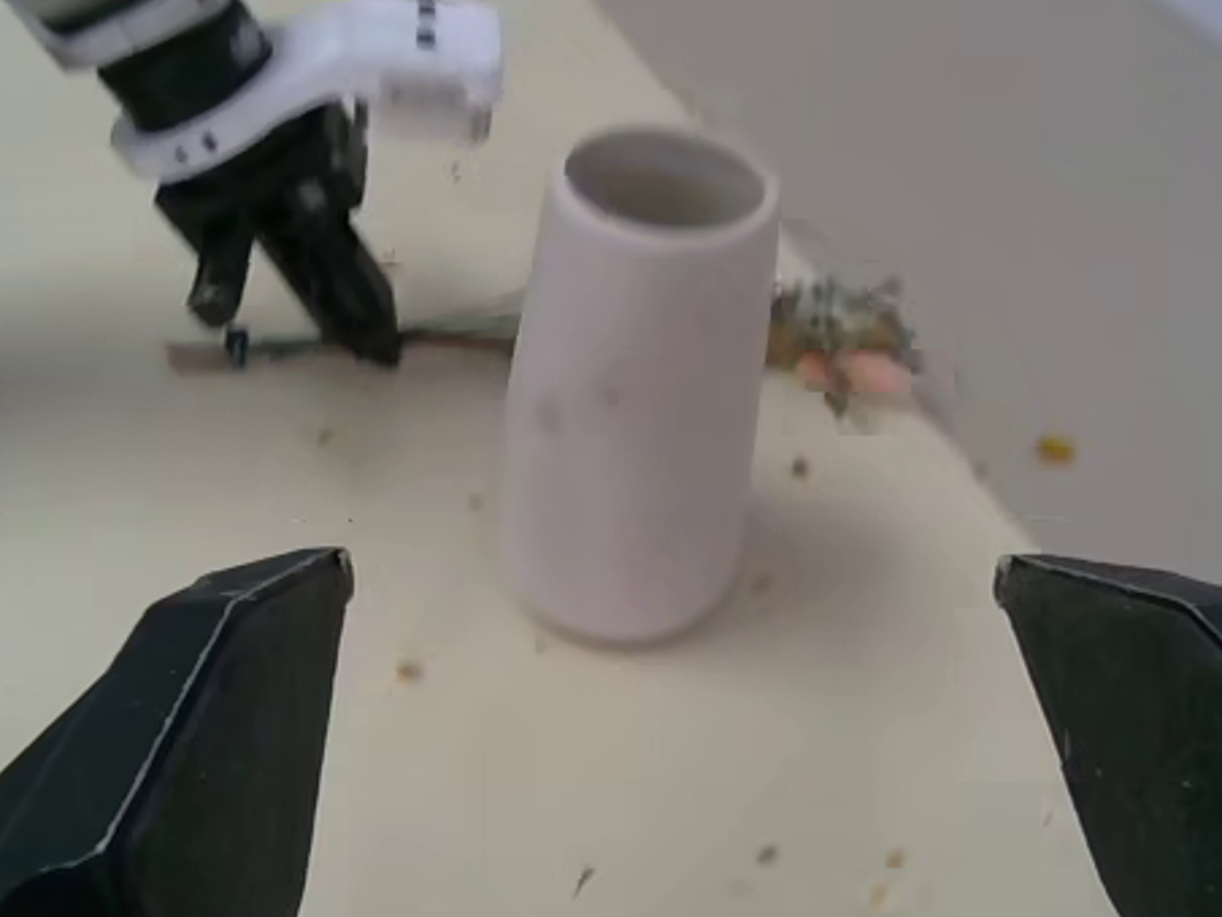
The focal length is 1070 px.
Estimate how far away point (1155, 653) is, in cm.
7.8
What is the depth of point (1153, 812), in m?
0.078
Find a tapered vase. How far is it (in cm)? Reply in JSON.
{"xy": [650, 396], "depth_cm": 26.6}
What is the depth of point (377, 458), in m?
0.371
